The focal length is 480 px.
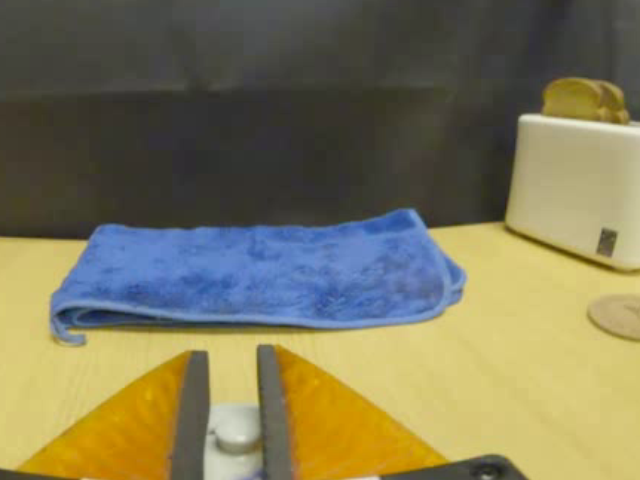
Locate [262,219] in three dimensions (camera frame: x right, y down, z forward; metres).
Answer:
(-0.064, -0.026, 0.522)

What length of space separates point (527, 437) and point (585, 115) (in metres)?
0.394

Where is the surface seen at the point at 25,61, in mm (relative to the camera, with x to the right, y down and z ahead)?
(-292, -196, 375)

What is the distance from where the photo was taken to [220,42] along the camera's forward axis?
1.405 ft

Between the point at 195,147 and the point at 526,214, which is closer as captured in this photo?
the point at 195,147

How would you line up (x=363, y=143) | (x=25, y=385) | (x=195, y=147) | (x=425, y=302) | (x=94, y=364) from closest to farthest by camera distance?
(x=25, y=385) → (x=94, y=364) → (x=425, y=302) → (x=195, y=147) → (x=363, y=143)

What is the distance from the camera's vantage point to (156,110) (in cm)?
43.8

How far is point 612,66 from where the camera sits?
0.598 meters

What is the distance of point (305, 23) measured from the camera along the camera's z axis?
44.5 centimetres

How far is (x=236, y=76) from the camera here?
44.7 centimetres

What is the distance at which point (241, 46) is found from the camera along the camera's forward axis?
0.436 m

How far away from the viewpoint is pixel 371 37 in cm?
47.3

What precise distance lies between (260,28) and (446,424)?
1.407ft

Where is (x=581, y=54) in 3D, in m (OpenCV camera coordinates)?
(0.400, -0.274, 0.571)

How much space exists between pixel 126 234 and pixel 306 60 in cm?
27.7

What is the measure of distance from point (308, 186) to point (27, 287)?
31.4cm

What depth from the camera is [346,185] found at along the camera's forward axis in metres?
0.532

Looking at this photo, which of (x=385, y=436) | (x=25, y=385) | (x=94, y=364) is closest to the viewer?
(x=385, y=436)

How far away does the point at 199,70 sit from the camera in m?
0.434

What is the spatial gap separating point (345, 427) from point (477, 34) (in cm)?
55.4

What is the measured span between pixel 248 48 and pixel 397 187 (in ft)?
0.817

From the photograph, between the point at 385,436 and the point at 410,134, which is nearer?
the point at 385,436

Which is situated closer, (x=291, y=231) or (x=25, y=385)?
(x=25, y=385)
